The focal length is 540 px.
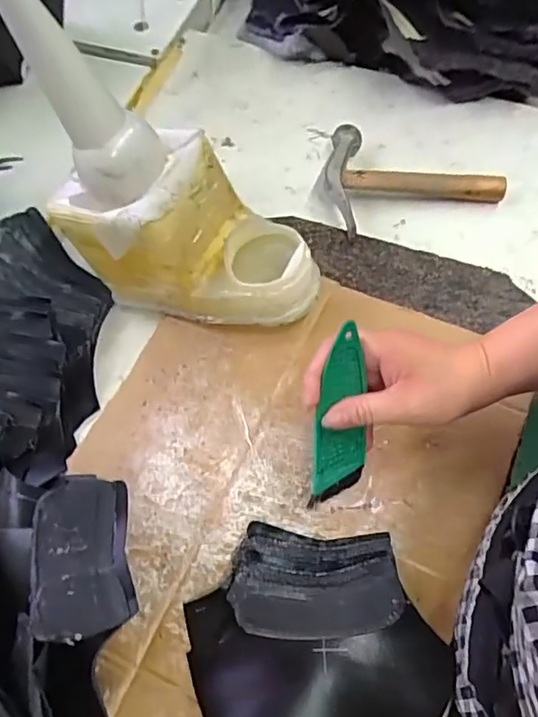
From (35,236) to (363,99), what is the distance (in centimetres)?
41.2

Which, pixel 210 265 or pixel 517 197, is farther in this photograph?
pixel 517 197

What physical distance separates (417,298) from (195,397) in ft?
0.746

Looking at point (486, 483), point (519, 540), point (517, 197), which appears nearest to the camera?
point (519, 540)

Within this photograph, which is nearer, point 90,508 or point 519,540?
point 519,540

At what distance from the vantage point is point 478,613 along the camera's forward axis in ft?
1.046

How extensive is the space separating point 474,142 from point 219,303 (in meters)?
0.360

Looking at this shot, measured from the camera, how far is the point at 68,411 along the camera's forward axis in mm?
507

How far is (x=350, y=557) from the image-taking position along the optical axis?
1.286 feet

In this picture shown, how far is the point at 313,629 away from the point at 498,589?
5.12 inches

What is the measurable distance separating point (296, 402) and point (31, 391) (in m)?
0.239

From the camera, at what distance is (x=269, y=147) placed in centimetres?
64.6

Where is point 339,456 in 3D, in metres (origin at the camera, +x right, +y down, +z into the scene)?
(0.051, 0.072, 0.385)

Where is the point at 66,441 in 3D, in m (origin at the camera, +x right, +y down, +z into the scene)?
(-0.185, 0.078, 0.502)

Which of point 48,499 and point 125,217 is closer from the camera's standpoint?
point 48,499

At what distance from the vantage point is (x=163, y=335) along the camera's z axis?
52.4 cm

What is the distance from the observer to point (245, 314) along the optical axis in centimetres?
48.2

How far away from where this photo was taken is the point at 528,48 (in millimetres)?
621

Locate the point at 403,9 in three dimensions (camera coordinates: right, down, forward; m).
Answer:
(0.154, -0.390, 0.664)

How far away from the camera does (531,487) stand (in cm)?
35.5

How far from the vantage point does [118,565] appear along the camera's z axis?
1.111 ft

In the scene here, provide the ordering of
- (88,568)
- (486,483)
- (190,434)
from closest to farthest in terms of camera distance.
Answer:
(88,568) → (486,483) → (190,434)

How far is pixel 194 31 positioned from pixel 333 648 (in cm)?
75.2
